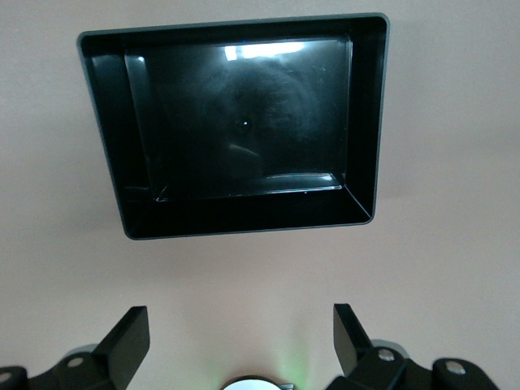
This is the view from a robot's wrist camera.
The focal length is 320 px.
(1) Robot, how far forward along the approach axis is the box located at (244, 123) from your fingertips?
1) 49 in
2) 12 in
3) 6 in
4) 24 in
Solution: 2
(2) In its own camera frame, must the tool tip rise or drop to point straight at the box located at (244, 123)?
1) up
2) down
Solution: 1
